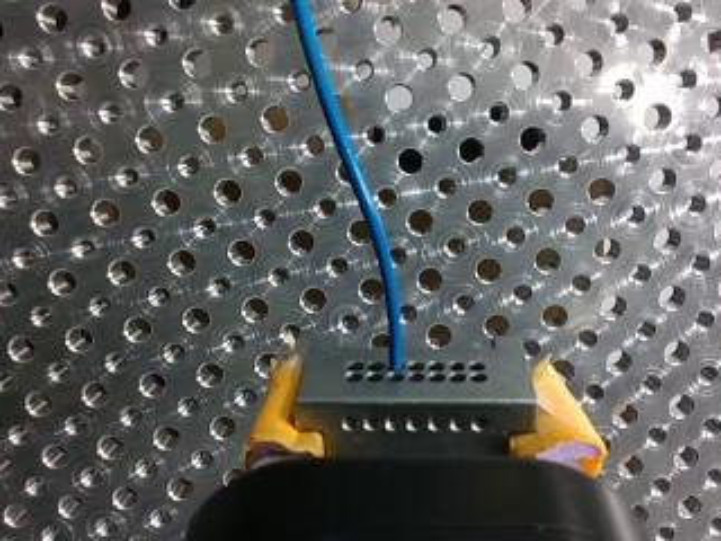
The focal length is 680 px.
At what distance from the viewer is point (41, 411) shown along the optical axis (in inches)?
9.61

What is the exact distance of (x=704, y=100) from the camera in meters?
0.21

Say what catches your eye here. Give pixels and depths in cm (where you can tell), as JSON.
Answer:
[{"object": "table", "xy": [715, 226], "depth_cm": 22.1}, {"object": "connector", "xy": [415, 391]}, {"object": "cable", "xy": [370, 213]}]

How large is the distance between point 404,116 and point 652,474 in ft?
0.51

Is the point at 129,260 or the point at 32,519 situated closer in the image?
the point at 129,260

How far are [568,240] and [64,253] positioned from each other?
0.17 m

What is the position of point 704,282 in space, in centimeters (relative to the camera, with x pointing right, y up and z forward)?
(11.6, -0.4, 22.4)

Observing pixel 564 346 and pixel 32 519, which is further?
pixel 32 519

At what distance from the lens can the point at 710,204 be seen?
21.9 centimetres

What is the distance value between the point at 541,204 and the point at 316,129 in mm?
79

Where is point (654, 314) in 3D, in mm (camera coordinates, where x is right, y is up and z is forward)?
(101, -15, 226)

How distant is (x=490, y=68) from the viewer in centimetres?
21.3

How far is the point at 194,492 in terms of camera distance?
0.810 feet

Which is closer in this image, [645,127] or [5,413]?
[645,127]

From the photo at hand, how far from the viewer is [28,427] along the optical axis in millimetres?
244

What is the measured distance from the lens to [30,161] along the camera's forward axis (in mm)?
230

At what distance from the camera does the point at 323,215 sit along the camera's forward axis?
0.23 meters

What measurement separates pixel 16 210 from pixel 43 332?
0.135 feet
